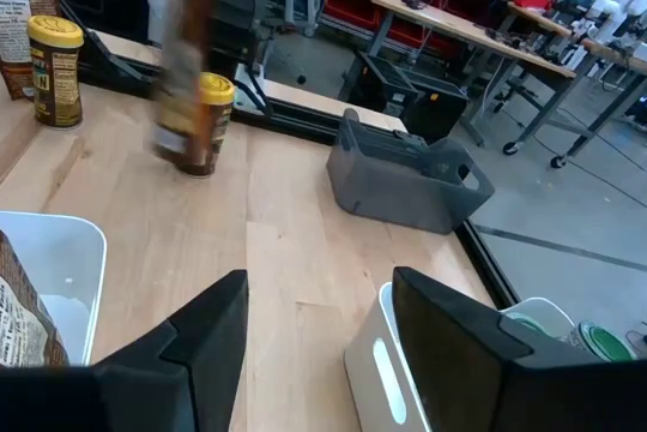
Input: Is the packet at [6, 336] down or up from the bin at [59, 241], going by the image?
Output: down
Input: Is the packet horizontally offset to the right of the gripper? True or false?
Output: false
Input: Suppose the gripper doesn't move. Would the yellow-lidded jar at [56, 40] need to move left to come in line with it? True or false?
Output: false
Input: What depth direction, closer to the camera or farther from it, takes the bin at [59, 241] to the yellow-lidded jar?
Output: farther
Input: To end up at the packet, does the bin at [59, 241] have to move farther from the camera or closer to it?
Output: closer
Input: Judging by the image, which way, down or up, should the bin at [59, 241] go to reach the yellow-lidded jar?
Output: up
